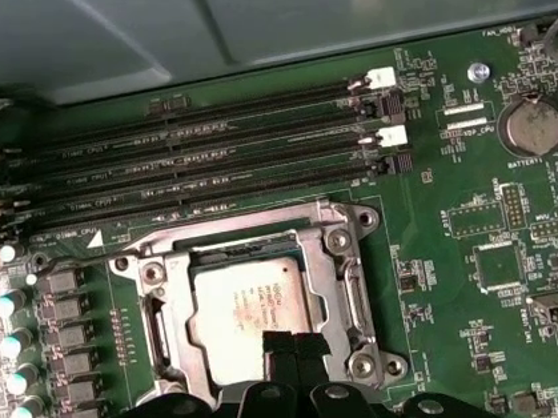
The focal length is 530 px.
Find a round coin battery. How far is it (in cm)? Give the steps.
Pixel: (530, 125)
Edges: (529, 98), (535, 157)
Apparent size = sqrt((535 - 529)^2 + (157 - 98)^2) = 59 px
Actual size ≈ 2.1 cm
Depth = focal length * actual size / apparent size = 530 * 2.1 / 59 = 18.9 cm
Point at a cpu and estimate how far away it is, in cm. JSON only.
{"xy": [252, 305], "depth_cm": 19.0}
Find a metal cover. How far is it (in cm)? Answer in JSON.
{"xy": [354, 300], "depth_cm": 19.0}
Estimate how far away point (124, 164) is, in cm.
20.1
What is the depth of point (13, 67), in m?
0.153
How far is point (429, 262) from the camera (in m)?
0.196
